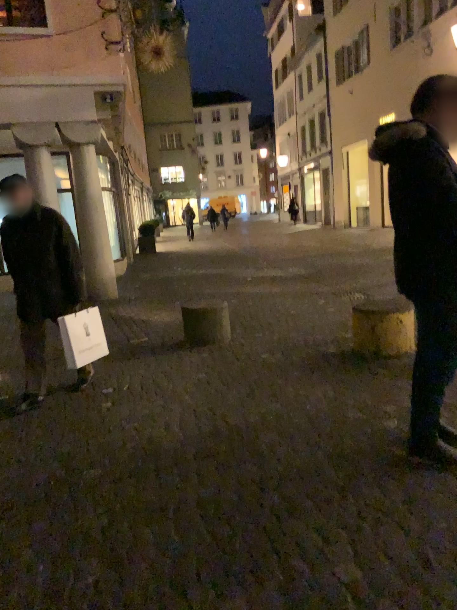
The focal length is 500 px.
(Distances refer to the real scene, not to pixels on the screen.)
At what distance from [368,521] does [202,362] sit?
2526mm

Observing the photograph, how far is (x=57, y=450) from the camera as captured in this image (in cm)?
293

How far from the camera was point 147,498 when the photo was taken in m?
2.31

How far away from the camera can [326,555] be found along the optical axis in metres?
1.81

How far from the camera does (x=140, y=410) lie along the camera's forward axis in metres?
3.41

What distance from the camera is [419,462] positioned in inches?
93.9

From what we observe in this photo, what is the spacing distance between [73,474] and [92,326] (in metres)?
1.61

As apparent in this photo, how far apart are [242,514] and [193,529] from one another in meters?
0.22

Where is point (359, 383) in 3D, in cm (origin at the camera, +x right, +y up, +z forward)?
(92, -59, 350)

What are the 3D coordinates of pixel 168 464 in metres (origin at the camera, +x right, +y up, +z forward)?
(-0.30, -0.86, 2.61)

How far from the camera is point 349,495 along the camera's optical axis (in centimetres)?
216

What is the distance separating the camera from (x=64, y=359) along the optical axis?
3975mm

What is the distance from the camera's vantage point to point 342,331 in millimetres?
4820

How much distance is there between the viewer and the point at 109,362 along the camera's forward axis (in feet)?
15.5

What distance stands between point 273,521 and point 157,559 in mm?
480

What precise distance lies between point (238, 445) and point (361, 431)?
69cm

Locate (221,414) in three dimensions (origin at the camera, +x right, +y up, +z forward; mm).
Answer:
(-39, -736, 3186)

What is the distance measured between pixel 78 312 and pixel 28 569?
230 cm
